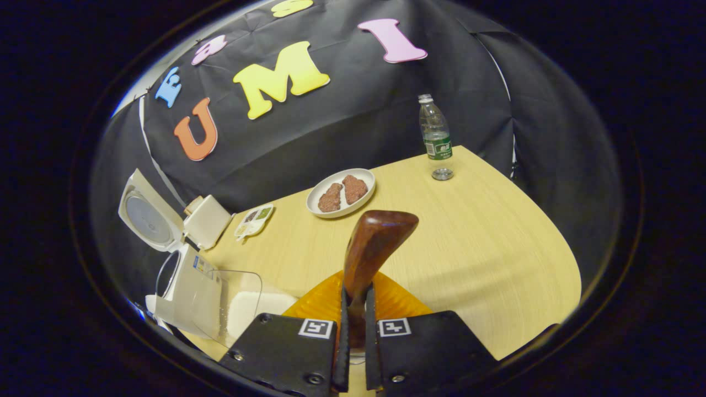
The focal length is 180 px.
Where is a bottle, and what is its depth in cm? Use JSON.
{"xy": [432, 120], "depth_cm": 29.9}
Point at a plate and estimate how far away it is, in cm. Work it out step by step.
Location: (359, 172)
Endpoints: (308, 208), (374, 178)
Size in the image = sqrt((374 - 308)^2 + (208 - 178)^2) = 72 px
True size ≈ 19.8 cm
Distance from the camera = focal length * true size / size in the image = 180 * 19.8 / 72 = 49.5 cm
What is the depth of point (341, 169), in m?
0.668
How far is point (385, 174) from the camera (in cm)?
50.0
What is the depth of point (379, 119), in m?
0.558
